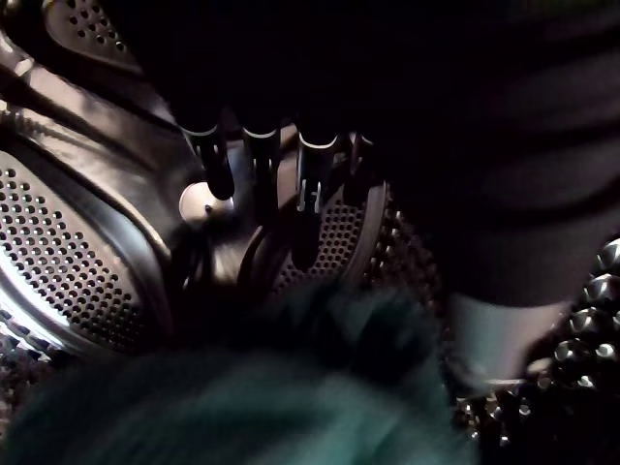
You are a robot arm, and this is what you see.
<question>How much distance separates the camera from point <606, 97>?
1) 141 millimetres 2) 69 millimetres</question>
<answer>2) 69 millimetres</answer>
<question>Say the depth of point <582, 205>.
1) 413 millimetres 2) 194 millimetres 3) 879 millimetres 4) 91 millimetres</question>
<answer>4) 91 millimetres</answer>
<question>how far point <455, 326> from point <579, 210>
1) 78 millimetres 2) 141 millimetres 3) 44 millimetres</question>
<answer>1) 78 millimetres</answer>
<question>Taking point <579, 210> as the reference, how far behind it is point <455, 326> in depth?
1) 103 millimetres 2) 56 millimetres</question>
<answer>2) 56 millimetres</answer>
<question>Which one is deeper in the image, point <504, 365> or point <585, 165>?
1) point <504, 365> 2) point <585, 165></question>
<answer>1) point <504, 365></answer>
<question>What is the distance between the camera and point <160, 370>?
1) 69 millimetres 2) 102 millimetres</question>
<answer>2) 102 millimetres</answer>
